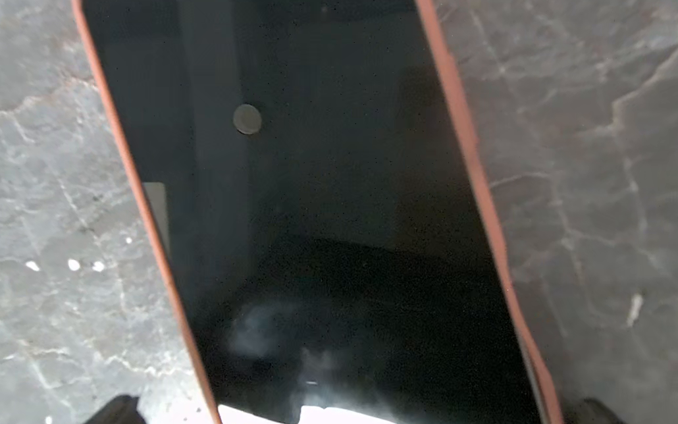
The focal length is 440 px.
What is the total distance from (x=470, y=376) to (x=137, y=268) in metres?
0.085

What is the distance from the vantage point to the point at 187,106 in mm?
105

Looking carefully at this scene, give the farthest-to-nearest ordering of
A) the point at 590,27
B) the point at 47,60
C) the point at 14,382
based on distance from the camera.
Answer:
1. the point at 14,382
2. the point at 47,60
3. the point at 590,27

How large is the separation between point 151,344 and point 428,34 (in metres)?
0.100

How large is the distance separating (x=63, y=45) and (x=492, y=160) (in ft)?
0.353

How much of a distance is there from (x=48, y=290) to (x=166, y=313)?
3.5 centimetres

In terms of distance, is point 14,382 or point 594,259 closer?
point 594,259

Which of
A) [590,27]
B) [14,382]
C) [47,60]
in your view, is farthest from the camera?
[14,382]

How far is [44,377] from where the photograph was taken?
0.432 ft

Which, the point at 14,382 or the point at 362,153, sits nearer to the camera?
the point at 362,153

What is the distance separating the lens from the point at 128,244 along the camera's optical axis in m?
0.118

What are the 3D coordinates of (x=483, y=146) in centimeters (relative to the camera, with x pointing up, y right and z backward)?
(1.3, 3.1, -9.2)

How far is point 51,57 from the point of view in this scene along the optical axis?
4.46 inches

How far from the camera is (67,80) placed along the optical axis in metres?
0.113

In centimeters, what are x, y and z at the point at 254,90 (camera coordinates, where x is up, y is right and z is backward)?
(2.6, -1.9, -10.0)

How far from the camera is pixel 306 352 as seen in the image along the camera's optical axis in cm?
11.0

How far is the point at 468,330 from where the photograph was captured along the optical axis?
0.099 metres

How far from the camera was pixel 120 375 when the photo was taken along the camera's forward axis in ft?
0.411

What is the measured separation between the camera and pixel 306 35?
0.311 ft

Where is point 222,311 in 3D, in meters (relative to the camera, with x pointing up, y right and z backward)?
(-0.022, -0.028, -0.114)

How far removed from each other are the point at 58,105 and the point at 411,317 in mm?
101

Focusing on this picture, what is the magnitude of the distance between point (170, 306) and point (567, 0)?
0.372 ft
